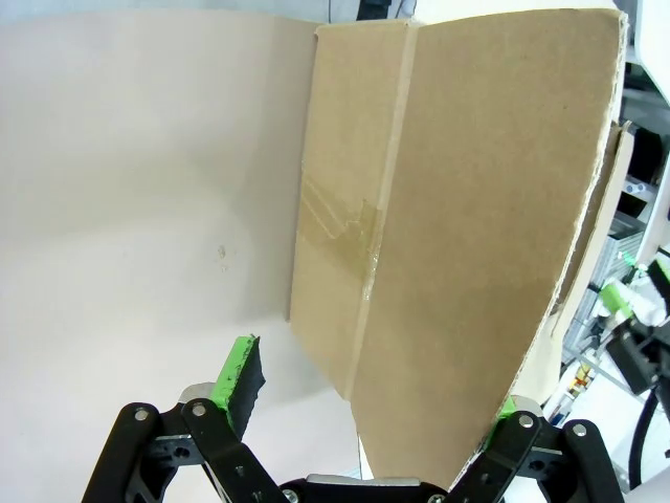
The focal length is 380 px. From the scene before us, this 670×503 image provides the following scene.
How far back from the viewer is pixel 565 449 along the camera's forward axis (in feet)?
0.260

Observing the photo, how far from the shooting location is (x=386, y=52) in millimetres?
170

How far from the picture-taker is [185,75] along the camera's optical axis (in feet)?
0.684

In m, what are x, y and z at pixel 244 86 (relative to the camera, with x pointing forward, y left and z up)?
(0.232, 0.061, 0.114)

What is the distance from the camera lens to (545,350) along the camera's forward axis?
42.5 cm

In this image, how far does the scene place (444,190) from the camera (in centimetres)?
14.4

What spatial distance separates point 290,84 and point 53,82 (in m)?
0.161

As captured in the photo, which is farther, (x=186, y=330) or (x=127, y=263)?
(x=186, y=330)

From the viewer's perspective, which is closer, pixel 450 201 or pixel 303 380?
pixel 450 201

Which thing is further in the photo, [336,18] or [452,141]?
[336,18]

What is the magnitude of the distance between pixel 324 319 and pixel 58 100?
9.25 inches

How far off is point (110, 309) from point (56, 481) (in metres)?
0.240

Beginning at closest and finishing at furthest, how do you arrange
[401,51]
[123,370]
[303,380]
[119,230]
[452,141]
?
[452,141], [401,51], [119,230], [123,370], [303,380]

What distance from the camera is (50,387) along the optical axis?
239 millimetres

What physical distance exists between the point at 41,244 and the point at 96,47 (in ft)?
0.432

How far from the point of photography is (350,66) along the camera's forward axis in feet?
0.666

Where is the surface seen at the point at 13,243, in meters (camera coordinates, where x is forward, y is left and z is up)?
(0.187, 0.214, 0.009)

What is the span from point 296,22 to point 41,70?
17.2 cm

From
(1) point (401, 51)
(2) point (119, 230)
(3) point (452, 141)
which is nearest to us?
(3) point (452, 141)

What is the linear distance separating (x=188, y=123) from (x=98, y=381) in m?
0.221

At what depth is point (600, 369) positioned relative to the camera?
1469 mm

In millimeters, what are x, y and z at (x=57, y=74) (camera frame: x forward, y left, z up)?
(163, 166, 108)

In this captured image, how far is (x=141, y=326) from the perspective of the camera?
10.52 inches
